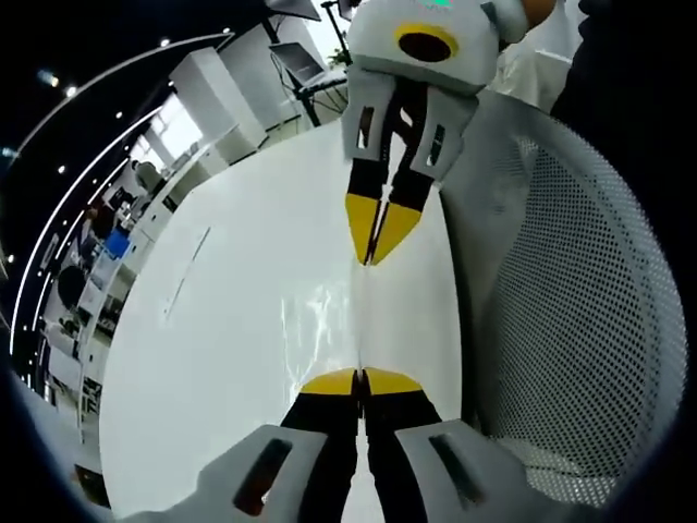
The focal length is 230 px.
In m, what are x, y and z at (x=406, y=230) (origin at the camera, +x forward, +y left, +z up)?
(0.144, -0.032, 0.021)

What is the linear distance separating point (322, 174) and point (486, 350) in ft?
1.458

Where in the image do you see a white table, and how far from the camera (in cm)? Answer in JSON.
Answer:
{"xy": [218, 348], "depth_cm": 29.4}

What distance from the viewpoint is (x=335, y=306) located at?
270 millimetres

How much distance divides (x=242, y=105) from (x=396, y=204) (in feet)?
17.681

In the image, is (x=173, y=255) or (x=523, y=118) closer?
(x=523, y=118)

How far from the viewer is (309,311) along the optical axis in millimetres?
278

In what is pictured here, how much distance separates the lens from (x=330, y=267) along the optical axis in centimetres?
30.8

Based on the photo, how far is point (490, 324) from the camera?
19.4 cm

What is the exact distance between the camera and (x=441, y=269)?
0.248 metres

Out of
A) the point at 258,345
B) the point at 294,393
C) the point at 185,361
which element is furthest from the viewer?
the point at 185,361

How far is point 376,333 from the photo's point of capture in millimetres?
232

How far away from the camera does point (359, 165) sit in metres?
0.134

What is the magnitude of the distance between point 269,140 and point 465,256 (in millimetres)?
4981

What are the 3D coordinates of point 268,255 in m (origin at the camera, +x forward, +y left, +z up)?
(0.373, 0.147, 0.013)

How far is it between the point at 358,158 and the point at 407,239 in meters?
0.174

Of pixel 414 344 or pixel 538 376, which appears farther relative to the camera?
pixel 414 344

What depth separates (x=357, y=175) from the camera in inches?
5.39
